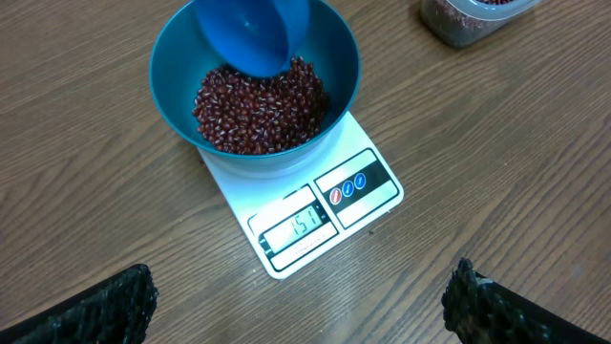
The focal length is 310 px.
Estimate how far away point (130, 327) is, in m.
0.084
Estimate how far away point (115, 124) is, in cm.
33.6
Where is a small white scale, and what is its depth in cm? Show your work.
Pixel: (302, 204)
Edges: (237, 217), (368, 139)
Apparent size = sqrt((368 - 237)**2 + (217 - 139)**2) = 152 px
Physical size ~ 15.0 cm
Depth = focal length * physical size / apparent size = 310 * 15.0 / 152 = 30.6 cm
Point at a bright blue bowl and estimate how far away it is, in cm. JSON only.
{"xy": [185, 56], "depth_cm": 27.9}
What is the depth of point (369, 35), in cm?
38.7
